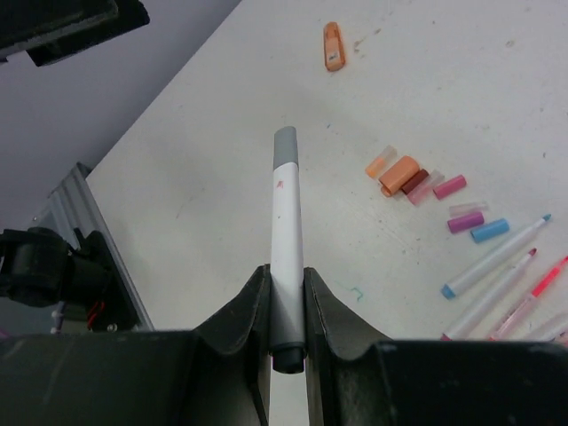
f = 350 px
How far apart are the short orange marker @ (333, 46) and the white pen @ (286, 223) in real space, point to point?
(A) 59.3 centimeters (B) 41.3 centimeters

B

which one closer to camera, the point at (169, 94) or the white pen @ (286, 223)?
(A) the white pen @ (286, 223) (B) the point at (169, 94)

A

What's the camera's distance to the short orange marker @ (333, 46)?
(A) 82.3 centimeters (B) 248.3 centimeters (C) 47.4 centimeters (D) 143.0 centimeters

C

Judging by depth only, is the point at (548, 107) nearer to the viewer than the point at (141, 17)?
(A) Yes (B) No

B

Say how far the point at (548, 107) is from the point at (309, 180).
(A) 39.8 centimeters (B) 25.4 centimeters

B

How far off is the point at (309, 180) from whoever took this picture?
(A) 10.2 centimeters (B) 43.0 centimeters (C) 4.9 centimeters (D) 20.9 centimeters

B

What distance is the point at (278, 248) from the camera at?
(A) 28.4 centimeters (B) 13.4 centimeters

B

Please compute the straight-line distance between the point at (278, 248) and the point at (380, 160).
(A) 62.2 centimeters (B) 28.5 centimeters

B

